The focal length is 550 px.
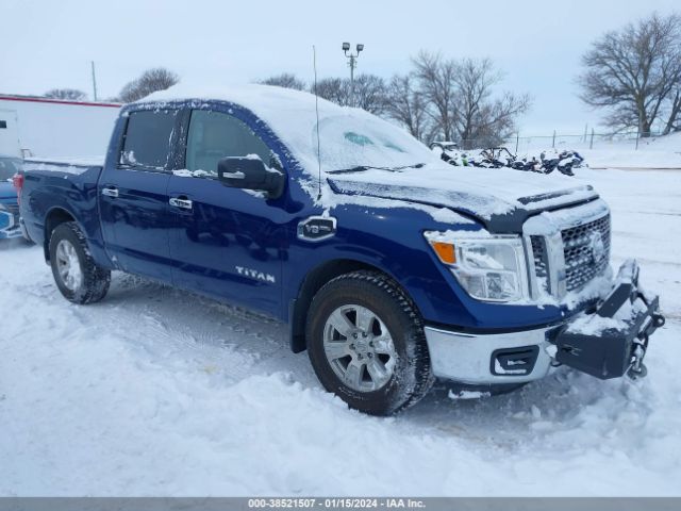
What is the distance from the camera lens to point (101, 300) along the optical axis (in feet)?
18.0

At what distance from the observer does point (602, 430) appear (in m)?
3.03

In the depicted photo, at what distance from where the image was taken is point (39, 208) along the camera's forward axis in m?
5.61

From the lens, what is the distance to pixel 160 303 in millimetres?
5461

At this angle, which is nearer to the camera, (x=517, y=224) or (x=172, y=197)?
(x=517, y=224)

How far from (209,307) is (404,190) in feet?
9.40

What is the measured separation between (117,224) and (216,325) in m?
1.20

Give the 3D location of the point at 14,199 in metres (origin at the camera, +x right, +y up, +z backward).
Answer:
(-4.93, 0.84, -8.32)

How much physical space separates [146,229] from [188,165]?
668 millimetres

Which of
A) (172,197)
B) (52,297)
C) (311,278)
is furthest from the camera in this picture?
(52,297)

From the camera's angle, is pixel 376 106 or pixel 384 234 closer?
pixel 384 234

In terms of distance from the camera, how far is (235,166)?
3.31m

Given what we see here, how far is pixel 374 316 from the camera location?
310cm

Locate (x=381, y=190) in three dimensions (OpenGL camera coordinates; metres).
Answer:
(0.24, 0.38, -3.18)

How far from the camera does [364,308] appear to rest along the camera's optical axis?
3.12 meters

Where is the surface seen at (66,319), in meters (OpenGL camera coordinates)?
(-2.42, -0.57, -4.86)

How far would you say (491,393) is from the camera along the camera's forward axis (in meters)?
2.97

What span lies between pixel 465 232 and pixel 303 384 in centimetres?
155

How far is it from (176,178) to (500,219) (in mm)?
2473

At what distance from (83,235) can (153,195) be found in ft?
4.46

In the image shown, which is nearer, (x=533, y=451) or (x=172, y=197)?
(x=533, y=451)

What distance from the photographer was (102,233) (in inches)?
191

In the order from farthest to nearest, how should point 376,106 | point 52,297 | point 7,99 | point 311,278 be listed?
1. point 376,106
2. point 7,99
3. point 52,297
4. point 311,278
